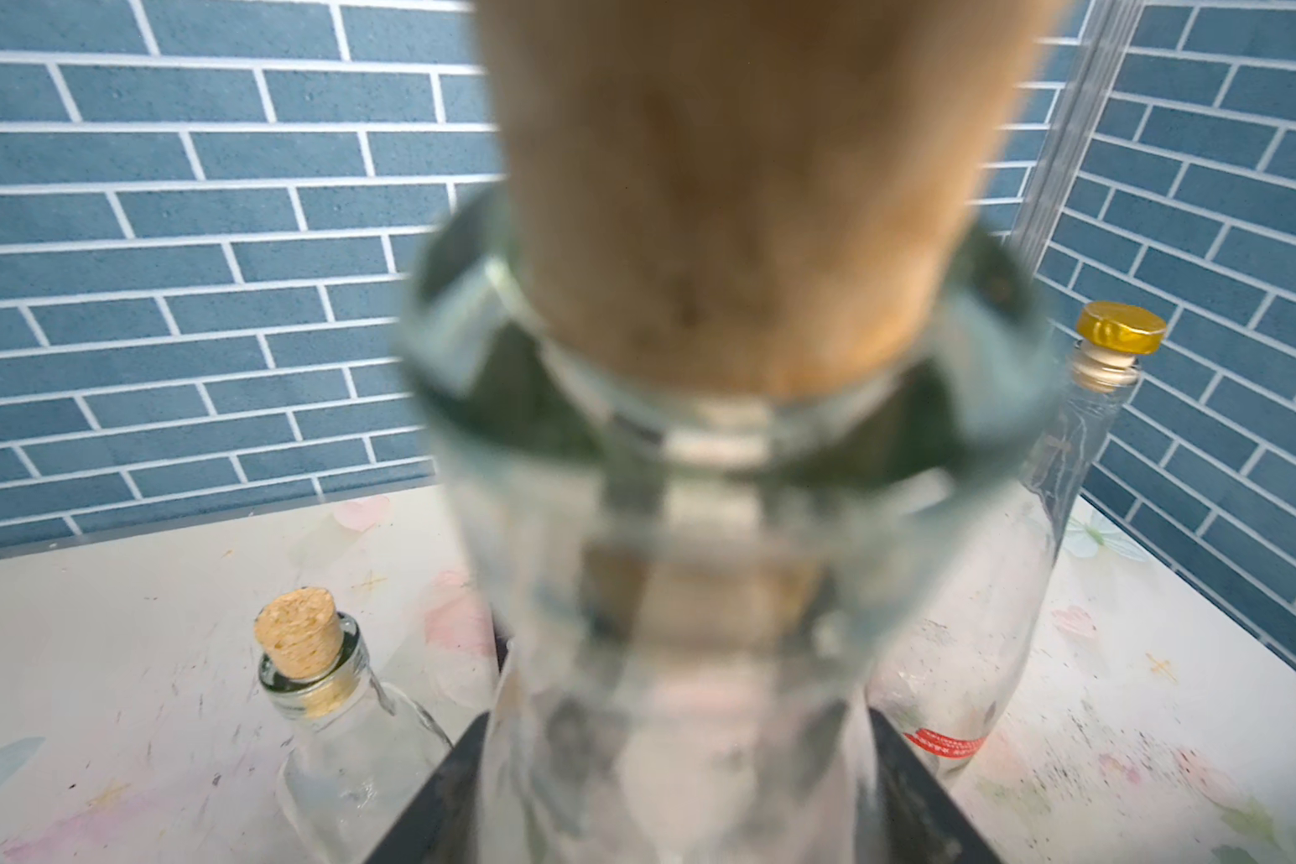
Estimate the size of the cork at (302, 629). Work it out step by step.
Physical size ≈ 2.7 cm
Edge pixels: (280, 596), (328, 669)
Size in the image = √((328 - 280)² + (669 - 596)²) = 87 px
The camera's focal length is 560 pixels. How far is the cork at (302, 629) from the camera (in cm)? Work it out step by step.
Distance = focal length × physical size / size in the image = 560 × 2.7 / 87 = 17.4 cm
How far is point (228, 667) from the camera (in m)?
0.443
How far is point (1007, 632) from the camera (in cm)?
30.0
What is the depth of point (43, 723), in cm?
40.0
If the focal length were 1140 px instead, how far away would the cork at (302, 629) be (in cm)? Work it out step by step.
Distance = focal length × physical size / size in the image = 1140 × 2.7 / 87 = 35.4 cm
